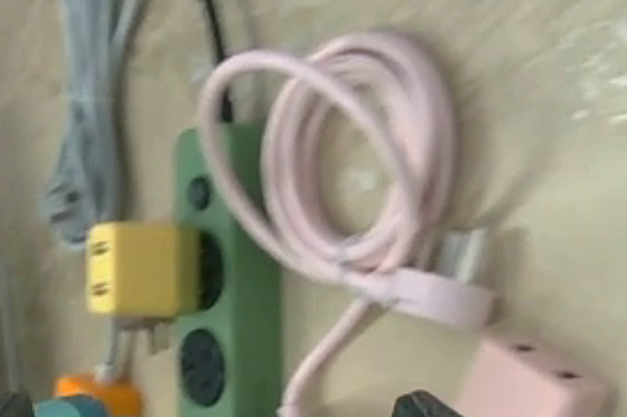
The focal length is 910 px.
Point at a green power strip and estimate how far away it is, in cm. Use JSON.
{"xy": [229, 344], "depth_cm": 40.2}
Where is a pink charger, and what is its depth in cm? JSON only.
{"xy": [524, 395], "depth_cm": 28.3}
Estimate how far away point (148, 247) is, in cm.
39.5
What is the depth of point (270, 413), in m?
0.413
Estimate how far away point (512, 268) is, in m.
0.314
